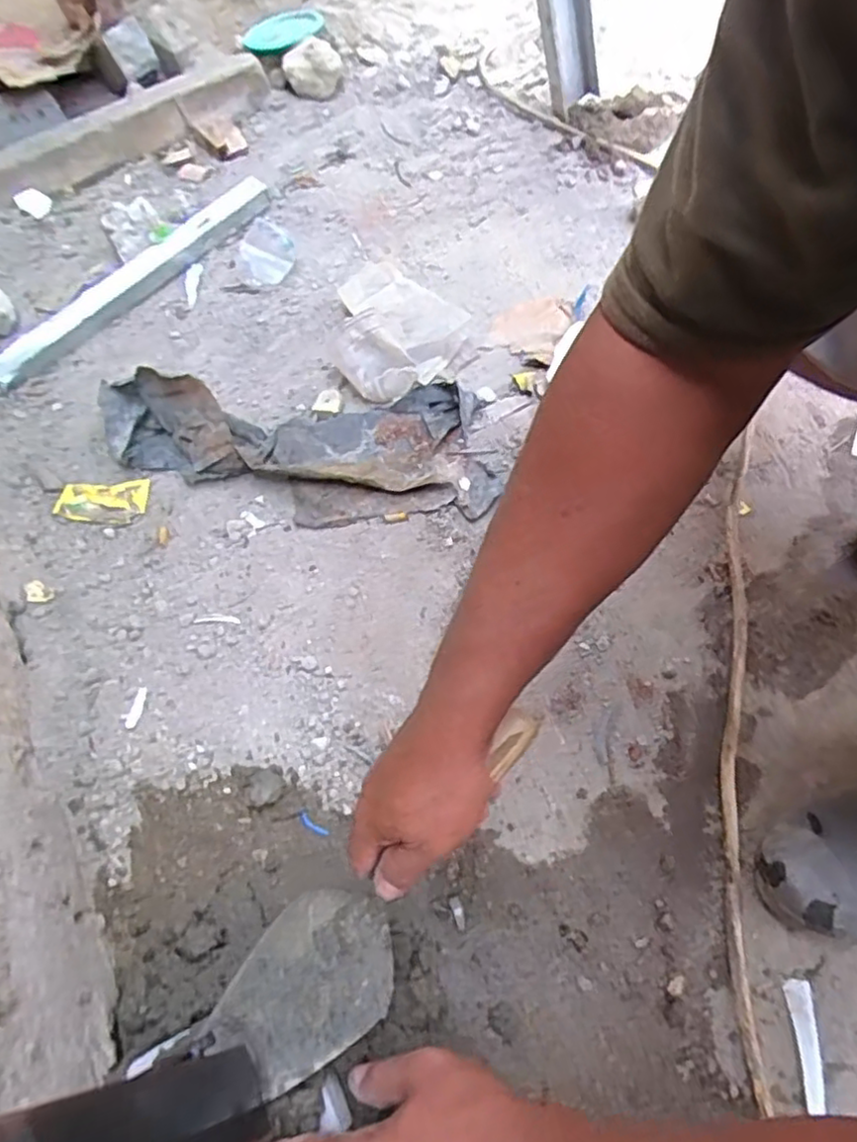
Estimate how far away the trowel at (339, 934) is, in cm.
43.0
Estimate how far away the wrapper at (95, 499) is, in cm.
75.4
